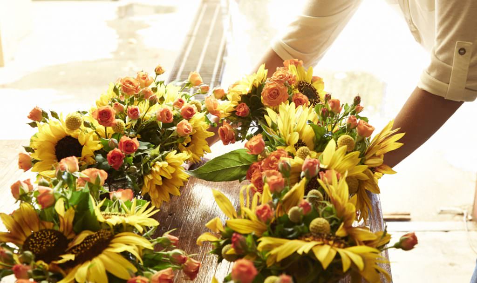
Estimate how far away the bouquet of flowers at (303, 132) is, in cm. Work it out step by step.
Edges: (219, 104), (399, 146)
True span ~ 29.6 cm
Span in pixels = sqrt((399 - 219)**2 + (146 - 104)**2) = 185 px
Focal length ~ 1290 px
Distance from the camera = focal length * true span / span in pixels = 1290 * 29.6 / 185 = 206.4 cm
